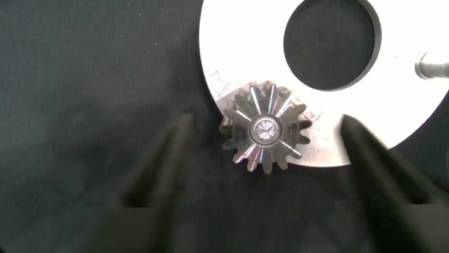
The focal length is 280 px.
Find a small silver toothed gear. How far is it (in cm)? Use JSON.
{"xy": [262, 124], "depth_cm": 11.8}
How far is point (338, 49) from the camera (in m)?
0.148
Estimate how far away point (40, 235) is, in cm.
18.5
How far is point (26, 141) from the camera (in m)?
0.167
